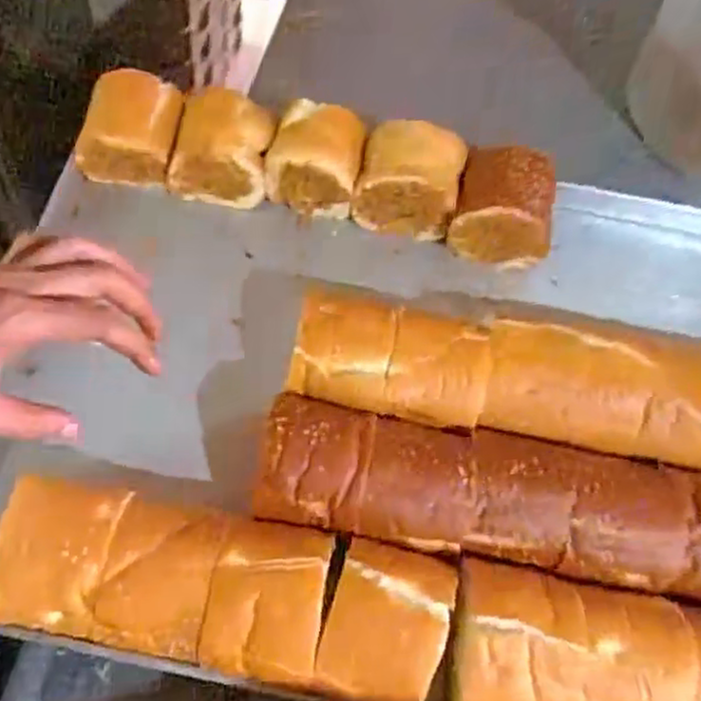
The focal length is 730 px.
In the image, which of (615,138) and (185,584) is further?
(615,138)

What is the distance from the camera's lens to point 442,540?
0.49m

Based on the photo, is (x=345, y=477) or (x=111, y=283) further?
(x=345, y=477)

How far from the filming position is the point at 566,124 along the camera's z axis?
2.771ft

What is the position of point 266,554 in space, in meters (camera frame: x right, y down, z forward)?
(-0.053, 0.127, 0.456)

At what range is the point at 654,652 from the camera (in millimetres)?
456

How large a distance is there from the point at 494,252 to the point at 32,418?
404mm

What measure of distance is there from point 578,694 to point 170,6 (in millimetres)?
1345

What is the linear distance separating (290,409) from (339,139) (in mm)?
243

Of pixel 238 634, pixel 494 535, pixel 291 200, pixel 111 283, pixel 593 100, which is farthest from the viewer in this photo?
pixel 593 100

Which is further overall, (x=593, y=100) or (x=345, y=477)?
(x=593, y=100)

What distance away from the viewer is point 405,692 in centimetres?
44.2

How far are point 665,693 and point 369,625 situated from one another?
17.4 cm

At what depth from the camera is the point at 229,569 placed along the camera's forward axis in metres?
0.44

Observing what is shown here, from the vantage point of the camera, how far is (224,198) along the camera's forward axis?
0.63 m

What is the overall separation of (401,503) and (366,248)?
0.24 meters

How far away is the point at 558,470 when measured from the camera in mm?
490

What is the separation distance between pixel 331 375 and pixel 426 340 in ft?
0.24

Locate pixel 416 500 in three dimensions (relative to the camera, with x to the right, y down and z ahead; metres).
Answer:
(0.043, 0.098, 0.484)

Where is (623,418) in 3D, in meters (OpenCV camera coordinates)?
(0.196, 0.049, 0.538)

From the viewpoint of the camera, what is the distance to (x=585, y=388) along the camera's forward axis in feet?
1.77

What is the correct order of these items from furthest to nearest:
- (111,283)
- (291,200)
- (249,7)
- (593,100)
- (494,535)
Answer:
1. (249,7)
2. (593,100)
3. (291,200)
4. (494,535)
5. (111,283)

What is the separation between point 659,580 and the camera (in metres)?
0.50
